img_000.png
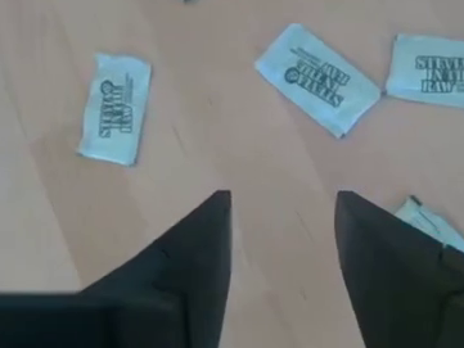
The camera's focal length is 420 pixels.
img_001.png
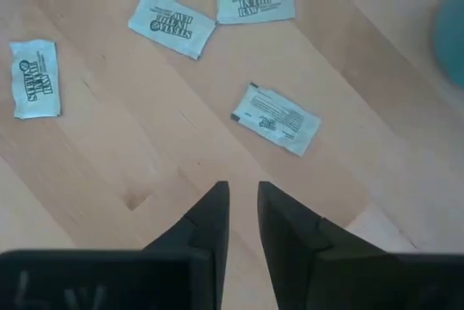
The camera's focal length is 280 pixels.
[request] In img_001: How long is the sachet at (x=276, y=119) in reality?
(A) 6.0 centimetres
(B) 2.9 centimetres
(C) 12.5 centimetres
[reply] A
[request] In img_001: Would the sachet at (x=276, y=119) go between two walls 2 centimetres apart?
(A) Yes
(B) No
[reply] B
